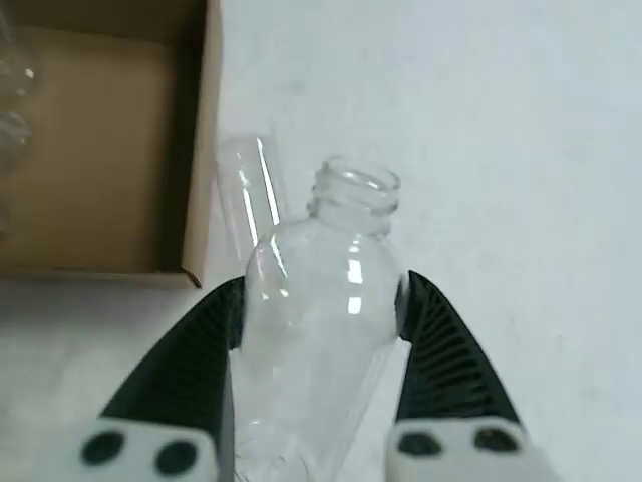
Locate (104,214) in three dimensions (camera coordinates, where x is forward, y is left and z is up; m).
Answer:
(0.262, 0.130, 0.015)

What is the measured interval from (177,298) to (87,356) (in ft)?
0.177

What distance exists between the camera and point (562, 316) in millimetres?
291

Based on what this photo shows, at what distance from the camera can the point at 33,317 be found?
246 mm

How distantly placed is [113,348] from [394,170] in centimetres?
20.1

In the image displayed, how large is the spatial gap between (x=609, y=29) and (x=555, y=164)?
0.468 ft

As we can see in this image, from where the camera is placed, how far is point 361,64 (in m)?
0.322

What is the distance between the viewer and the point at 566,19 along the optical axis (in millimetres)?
362

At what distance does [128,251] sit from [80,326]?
0.156ft

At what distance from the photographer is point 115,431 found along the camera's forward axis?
75 millimetres

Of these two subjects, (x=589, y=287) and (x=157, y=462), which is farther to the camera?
(x=589, y=287)

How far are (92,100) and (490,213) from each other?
0.864 ft

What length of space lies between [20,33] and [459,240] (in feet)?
1.005

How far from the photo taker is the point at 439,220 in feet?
0.976

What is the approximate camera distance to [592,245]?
0.309m

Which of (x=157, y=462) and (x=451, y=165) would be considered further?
(x=451, y=165)

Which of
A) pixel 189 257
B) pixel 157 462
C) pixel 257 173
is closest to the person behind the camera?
pixel 157 462

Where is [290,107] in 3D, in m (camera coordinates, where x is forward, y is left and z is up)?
(0.305, 0.027, 0.090)

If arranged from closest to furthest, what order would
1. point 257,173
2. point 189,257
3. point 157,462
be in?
point 157,462
point 189,257
point 257,173

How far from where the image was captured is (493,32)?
34.8cm

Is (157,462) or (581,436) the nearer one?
(157,462)

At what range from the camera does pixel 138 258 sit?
0.257 metres

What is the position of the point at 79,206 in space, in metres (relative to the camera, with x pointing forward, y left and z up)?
(0.261, 0.144, 0.020)
